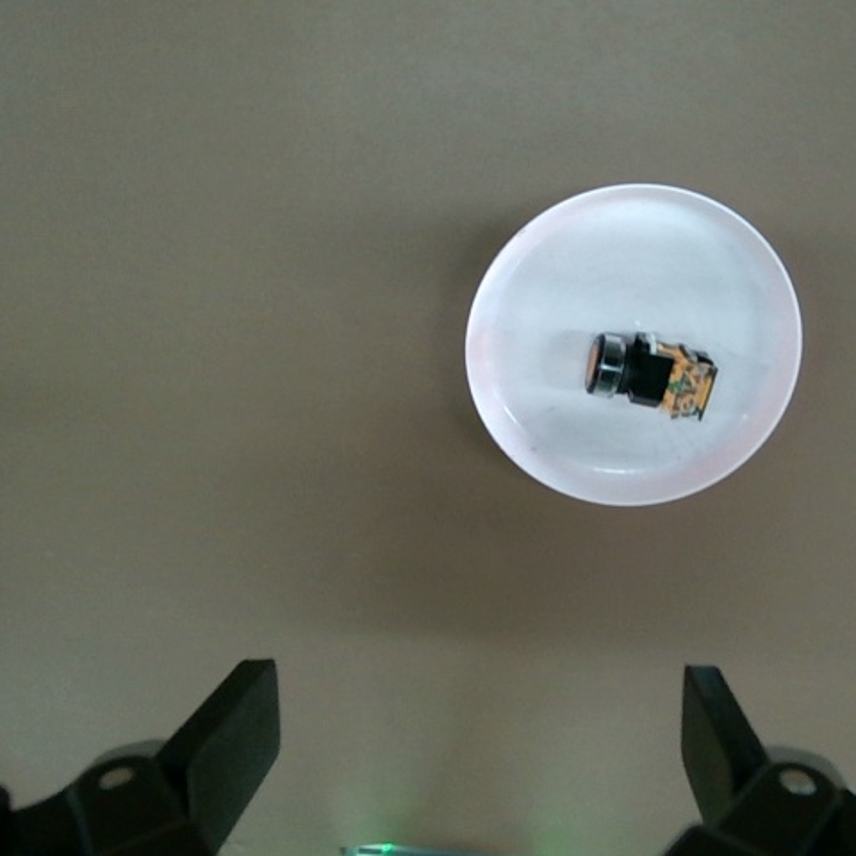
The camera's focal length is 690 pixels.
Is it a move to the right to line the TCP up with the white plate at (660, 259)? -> Yes.
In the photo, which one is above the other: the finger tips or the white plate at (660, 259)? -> The white plate at (660, 259).
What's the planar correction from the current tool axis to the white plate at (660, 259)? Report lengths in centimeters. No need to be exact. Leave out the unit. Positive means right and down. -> [8, -13]
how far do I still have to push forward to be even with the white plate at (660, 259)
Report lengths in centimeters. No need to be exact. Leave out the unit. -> 23
